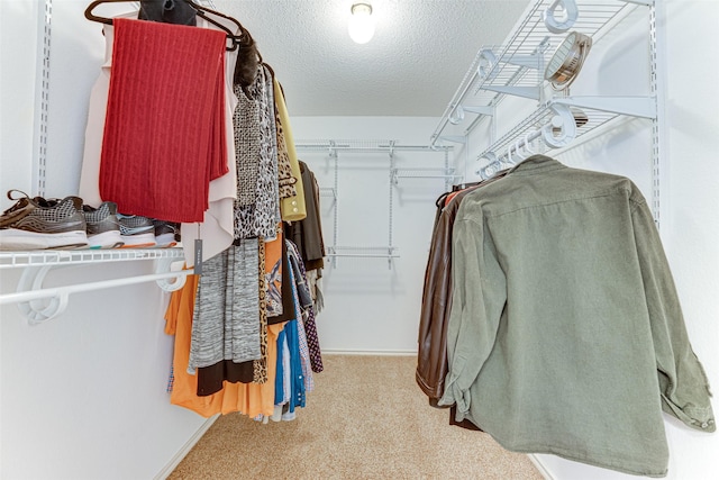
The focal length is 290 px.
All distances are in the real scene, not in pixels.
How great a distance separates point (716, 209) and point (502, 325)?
1.94 ft

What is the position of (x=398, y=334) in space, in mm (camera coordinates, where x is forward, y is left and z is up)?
(2803, -375, -912)

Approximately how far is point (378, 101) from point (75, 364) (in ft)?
8.21

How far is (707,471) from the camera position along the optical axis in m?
0.74

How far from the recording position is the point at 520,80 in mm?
1630

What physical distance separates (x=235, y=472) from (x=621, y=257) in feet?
5.89

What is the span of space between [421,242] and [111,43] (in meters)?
2.48

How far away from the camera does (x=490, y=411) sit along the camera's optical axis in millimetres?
818

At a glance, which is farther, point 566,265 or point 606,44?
point 606,44

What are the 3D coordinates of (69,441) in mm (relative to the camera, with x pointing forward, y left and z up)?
(900, 901, -624)

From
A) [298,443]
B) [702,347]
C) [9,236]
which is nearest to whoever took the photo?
[9,236]

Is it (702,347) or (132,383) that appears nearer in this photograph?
(702,347)

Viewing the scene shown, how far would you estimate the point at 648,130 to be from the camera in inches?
35.4

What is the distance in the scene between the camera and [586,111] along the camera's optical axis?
1.07 meters

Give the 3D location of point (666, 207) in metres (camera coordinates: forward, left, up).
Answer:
(0.84, -0.89, 0.09)

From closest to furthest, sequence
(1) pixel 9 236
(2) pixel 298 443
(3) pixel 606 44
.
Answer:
(1) pixel 9 236 → (3) pixel 606 44 → (2) pixel 298 443

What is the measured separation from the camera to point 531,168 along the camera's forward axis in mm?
922

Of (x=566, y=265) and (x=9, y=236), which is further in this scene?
(x=566, y=265)

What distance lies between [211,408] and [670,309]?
157 cm

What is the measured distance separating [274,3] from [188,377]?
185 cm

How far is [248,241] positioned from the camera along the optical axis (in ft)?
3.38

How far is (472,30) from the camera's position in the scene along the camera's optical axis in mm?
1665

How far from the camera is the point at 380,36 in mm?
1719
